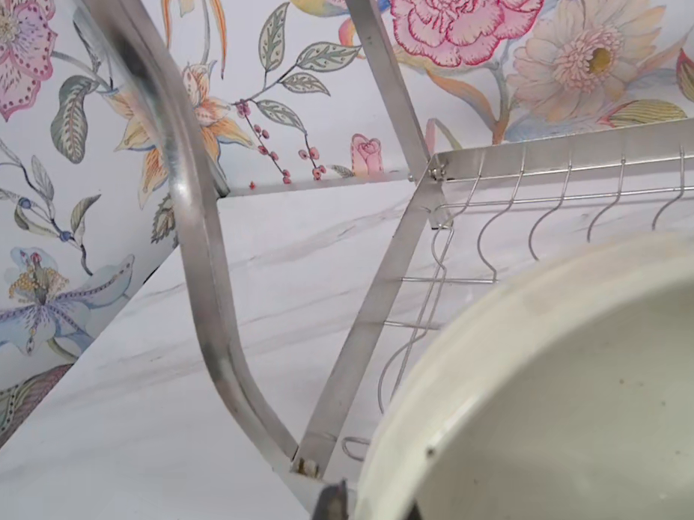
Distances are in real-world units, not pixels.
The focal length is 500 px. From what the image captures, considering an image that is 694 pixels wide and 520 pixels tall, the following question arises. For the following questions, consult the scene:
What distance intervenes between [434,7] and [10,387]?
1.982 ft

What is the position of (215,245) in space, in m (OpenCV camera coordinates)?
(-0.060, -0.007, 0.231)

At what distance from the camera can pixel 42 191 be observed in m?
0.605

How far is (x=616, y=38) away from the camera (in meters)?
0.434

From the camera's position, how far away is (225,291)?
0.774 feet

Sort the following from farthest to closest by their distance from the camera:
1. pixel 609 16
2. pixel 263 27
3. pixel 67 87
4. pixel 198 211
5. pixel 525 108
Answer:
pixel 67 87, pixel 263 27, pixel 525 108, pixel 609 16, pixel 198 211

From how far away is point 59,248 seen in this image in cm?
62.4

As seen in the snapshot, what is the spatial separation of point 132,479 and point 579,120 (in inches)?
19.86

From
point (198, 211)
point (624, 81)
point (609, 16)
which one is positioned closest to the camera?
point (198, 211)

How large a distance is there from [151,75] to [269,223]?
1.374ft

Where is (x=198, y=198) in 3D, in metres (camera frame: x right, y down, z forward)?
(-0.067, -0.026, 0.226)

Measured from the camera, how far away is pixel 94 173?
658mm

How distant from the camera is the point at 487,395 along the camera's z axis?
7.1 cm

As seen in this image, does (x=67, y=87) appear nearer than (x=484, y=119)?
No

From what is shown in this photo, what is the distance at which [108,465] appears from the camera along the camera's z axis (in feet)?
1.422

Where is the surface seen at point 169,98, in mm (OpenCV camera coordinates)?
(-76, -66, 215)

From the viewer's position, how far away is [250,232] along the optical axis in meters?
0.633

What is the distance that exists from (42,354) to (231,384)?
0.480 metres

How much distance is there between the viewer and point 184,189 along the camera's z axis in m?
0.227

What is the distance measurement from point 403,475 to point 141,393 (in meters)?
0.467

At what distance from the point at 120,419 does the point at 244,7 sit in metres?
0.434

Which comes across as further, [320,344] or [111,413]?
[111,413]

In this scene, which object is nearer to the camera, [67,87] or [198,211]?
[198,211]
